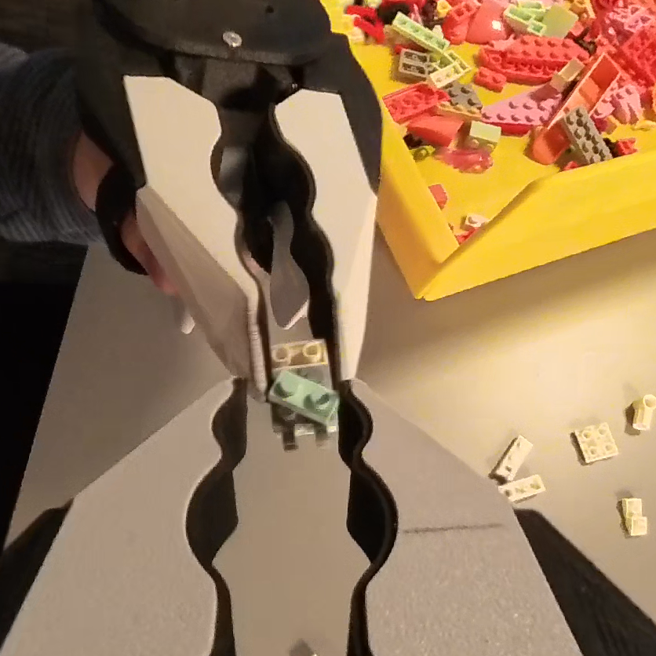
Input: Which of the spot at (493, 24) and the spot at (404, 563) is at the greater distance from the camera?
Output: The spot at (493, 24).
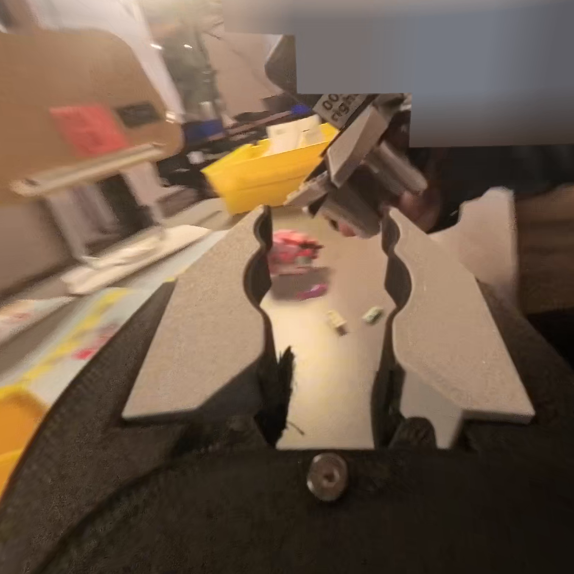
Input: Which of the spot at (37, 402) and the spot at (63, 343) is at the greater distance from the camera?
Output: The spot at (63, 343).
